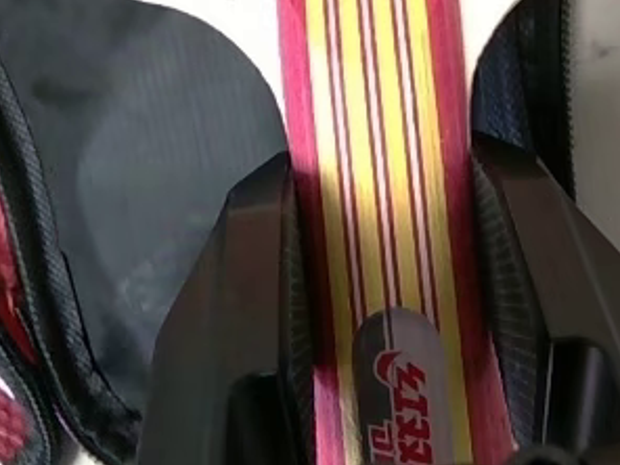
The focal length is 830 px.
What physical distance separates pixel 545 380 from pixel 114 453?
12.6cm

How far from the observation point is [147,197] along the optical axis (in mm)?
179

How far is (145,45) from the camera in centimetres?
16.9

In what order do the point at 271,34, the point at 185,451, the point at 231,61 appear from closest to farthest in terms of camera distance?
the point at 185,451 < the point at 271,34 < the point at 231,61

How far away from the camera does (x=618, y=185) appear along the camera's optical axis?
0.508 ft

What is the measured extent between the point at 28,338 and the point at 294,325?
112mm

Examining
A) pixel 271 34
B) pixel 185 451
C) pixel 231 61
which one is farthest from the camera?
pixel 231 61

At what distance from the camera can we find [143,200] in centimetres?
17.9

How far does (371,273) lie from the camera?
0.12m

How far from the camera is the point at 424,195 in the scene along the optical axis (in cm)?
11.8

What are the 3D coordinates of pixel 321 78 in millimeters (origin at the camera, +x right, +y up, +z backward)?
(2, 22, -117)

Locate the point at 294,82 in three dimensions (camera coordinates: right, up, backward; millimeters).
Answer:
(-2, 22, -118)

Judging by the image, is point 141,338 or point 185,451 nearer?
point 185,451

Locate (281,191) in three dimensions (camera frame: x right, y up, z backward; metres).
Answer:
(-0.004, 0.006, -0.113)

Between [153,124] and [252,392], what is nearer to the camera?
[252,392]

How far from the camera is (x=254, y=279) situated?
3.77 inches

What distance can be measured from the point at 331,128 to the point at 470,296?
3.1 centimetres

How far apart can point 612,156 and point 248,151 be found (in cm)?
7.2

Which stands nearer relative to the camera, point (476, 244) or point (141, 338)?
point (476, 244)

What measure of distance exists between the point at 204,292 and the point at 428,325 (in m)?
0.04

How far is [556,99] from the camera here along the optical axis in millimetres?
149

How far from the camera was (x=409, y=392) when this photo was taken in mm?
119
